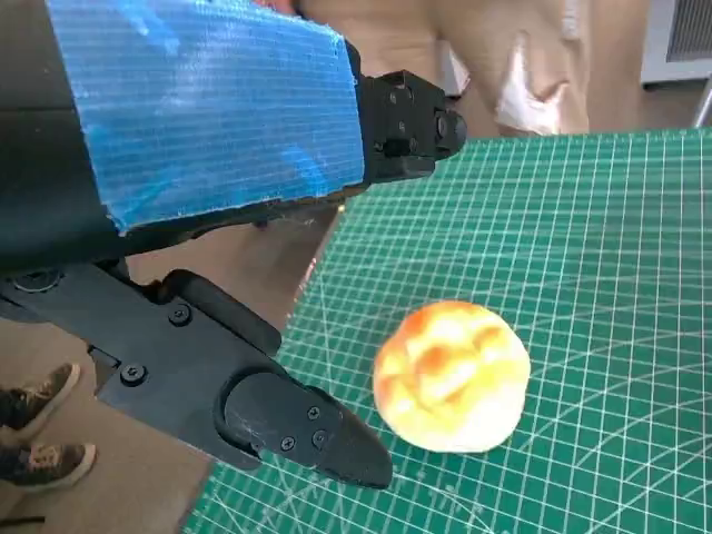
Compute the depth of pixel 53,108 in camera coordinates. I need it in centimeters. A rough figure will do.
5 centimeters.

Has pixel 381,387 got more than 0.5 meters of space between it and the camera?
No.

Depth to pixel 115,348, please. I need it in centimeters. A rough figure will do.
8 centimeters.

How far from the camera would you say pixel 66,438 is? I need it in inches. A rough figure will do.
63 inches.

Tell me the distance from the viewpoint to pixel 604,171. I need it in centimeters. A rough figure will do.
29 centimeters.

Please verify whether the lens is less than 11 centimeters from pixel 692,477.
No.

